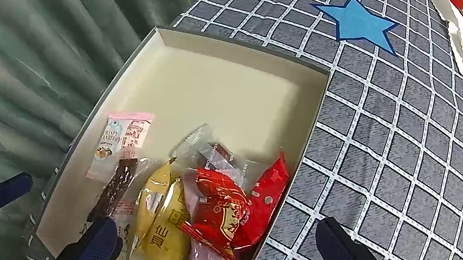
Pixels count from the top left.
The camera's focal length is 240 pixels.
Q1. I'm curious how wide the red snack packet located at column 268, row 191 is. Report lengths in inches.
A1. About 0.8 in across.

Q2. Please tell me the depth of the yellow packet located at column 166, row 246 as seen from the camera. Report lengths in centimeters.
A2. Estimated at 18.1 cm.

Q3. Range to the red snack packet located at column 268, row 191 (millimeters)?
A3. About 174 mm.

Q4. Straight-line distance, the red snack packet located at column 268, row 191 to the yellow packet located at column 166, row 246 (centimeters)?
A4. roughly 9.2 cm

